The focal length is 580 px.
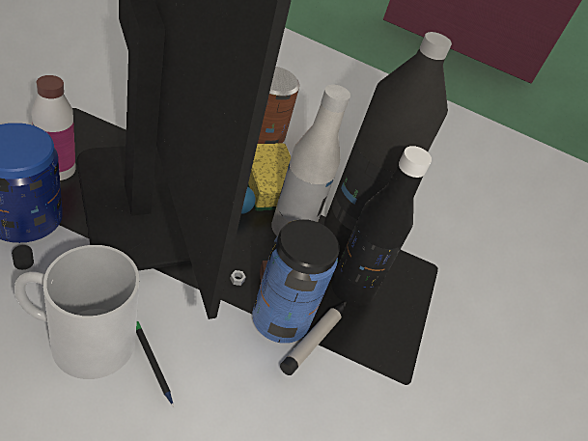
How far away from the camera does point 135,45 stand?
58.3 cm

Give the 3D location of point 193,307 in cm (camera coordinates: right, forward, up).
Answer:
(-11.8, 68.6, -10.2)

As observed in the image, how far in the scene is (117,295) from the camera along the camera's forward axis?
0.629 m

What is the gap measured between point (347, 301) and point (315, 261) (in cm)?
17.5

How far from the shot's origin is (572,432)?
2.253 feet

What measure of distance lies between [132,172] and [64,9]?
0.543m

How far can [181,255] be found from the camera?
0.720 m

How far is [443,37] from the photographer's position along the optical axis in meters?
0.617

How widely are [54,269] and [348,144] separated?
551 millimetres

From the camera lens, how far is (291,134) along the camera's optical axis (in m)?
0.951

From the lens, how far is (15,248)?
663mm

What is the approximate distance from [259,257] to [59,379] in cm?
27.7

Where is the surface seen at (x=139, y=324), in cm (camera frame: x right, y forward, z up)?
(-17.2, 64.8, -11.6)

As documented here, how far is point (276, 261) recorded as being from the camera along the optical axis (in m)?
0.593

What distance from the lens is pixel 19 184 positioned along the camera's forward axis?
62.0 centimetres

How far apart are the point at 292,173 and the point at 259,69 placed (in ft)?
1.206

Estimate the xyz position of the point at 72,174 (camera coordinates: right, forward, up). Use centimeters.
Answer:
(-30.0, 78.2, 6.3)
